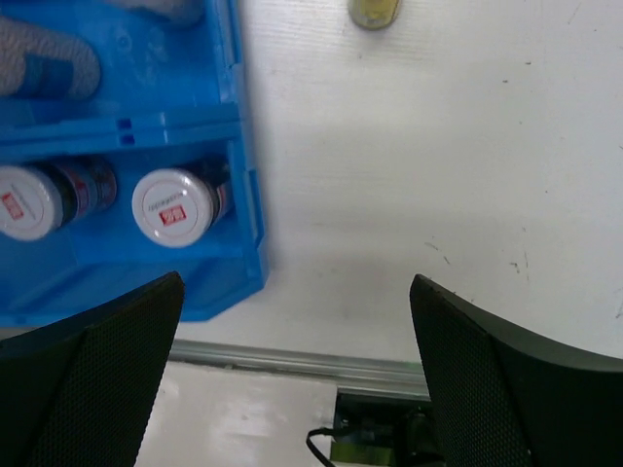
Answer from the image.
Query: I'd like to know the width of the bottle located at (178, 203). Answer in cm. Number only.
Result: 5.9
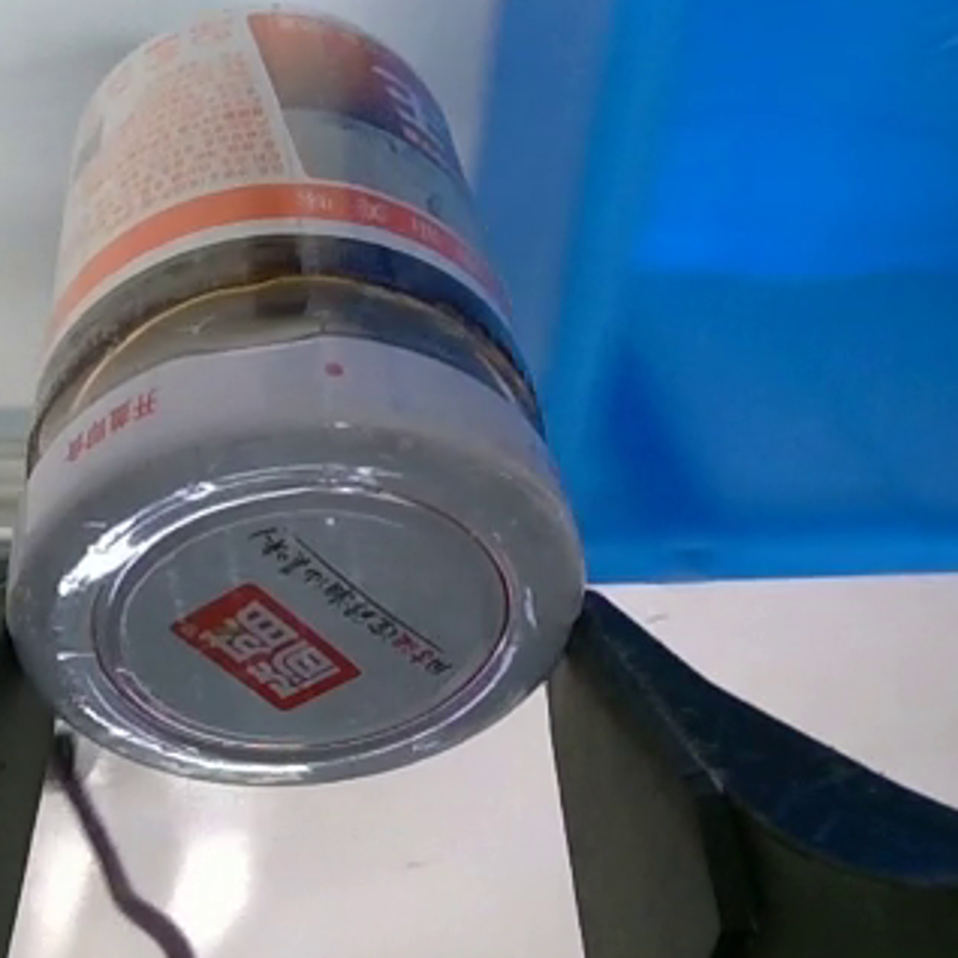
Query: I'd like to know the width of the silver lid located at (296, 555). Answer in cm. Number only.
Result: 5.6
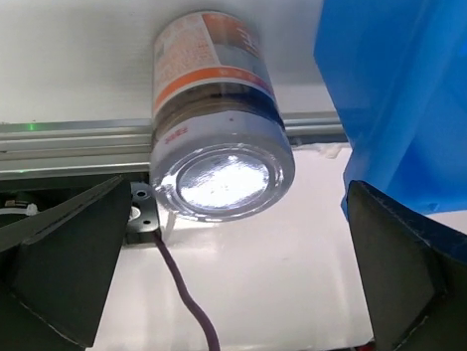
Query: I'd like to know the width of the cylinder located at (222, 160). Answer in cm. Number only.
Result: 5.5
